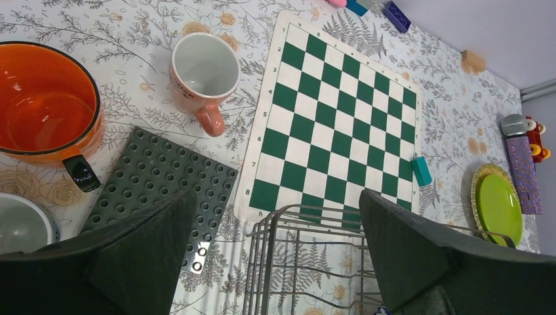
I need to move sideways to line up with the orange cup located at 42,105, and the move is 9.1 inches to the left.
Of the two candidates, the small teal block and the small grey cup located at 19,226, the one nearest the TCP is the small grey cup.
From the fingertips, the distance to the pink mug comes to 9.3 inches.
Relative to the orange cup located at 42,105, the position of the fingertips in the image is lower.
